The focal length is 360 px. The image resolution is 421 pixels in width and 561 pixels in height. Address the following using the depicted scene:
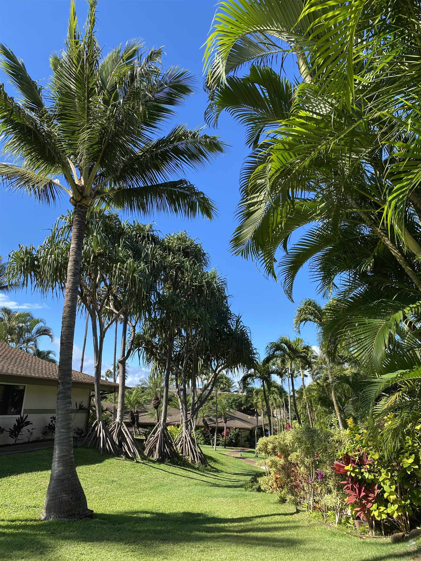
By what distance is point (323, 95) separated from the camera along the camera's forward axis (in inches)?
108

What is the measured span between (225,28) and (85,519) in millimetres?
8061

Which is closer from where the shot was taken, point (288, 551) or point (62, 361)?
point (288, 551)

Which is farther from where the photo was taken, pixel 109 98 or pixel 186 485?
pixel 186 485

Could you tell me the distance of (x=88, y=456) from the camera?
12852 millimetres

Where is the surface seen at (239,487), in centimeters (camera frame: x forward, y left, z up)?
(1371, -111, -799)

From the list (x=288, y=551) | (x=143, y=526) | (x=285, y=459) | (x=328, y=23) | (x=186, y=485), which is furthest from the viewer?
(x=186, y=485)

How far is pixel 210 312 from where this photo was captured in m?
17.6

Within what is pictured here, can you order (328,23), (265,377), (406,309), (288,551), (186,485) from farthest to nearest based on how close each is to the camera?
(265,377), (186,485), (288,551), (406,309), (328,23)

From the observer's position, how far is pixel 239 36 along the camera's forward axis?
320cm

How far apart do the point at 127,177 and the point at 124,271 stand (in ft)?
16.8

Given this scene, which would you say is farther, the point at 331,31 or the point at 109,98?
the point at 109,98

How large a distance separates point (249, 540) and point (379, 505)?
2.33m

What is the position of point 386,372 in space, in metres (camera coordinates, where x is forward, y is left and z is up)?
(4.81, -2.38, -1.24)

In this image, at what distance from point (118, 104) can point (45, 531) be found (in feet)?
26.5

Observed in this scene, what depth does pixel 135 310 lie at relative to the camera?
13781 millimetres

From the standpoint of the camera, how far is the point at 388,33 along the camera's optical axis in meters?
2.32

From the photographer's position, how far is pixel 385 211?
2787mm

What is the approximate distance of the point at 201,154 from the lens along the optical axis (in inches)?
349

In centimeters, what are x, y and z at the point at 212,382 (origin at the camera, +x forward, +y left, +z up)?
(2009, -12, -580)

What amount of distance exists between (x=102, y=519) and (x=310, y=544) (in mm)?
4021

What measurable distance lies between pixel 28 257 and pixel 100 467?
24.5ft

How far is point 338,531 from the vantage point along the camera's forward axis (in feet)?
21.8
